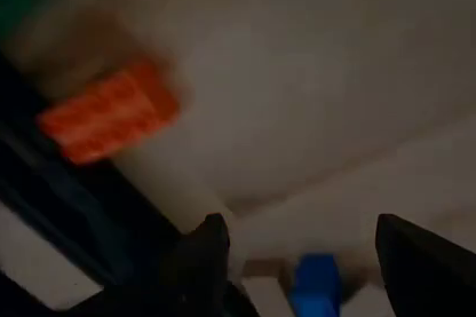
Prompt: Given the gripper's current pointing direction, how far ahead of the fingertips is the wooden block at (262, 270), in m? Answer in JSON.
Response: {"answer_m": 0.104}

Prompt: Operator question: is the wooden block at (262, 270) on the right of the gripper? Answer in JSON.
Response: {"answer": false}

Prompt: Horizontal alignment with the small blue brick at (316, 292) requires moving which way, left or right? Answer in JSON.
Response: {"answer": "right"}

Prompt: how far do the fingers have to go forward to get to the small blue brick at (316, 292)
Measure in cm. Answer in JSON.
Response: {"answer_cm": 7.6}

